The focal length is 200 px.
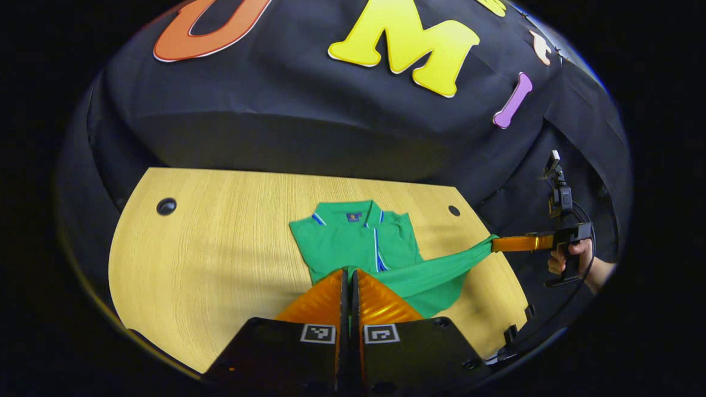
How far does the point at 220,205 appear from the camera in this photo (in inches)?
13.34

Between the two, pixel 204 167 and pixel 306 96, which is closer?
pixel 306 96

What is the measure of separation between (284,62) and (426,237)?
1.780 feet

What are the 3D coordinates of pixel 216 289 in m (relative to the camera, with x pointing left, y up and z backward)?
(0.209, -0.159, -0.209)

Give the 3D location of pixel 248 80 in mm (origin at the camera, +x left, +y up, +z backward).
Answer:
(200, 256, -262)

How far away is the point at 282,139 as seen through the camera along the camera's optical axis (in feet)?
1.295

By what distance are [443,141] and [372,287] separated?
551mm

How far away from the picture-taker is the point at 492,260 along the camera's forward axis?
1.476ft

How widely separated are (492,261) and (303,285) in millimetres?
531

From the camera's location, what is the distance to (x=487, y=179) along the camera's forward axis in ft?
2.450

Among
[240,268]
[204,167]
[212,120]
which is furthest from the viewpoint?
[204,167]

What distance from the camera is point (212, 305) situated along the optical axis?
0.607 feet

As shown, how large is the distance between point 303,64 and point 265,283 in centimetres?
44.2

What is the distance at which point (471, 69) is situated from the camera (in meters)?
0.335

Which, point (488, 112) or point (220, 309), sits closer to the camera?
point (220, 309)

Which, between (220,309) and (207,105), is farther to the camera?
(207,105)

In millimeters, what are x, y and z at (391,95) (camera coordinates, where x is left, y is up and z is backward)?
(-88, 261, -371)

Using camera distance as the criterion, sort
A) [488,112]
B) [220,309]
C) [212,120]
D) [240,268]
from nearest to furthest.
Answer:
[220,309] < [240,268] < [212,120] < [488,112]

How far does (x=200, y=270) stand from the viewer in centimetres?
21.8

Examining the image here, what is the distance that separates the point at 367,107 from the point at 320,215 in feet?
0.947

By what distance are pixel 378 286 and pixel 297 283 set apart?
0.214m

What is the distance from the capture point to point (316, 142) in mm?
428

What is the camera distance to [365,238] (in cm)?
40.2
